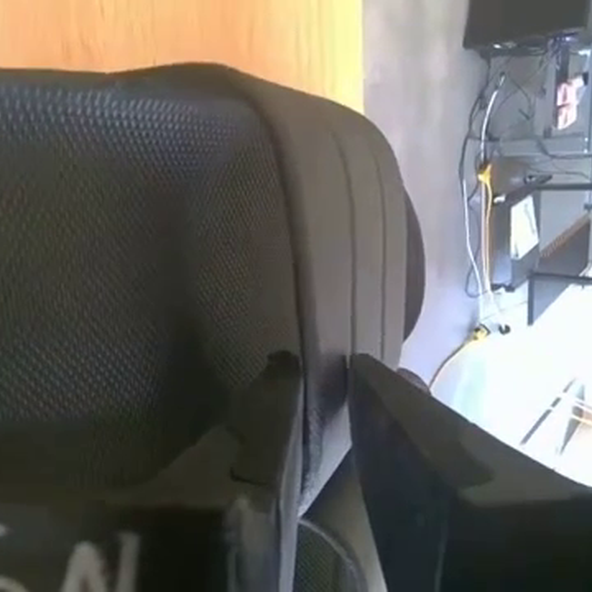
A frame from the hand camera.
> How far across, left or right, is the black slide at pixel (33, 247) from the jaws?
It's 49 millimetres left.
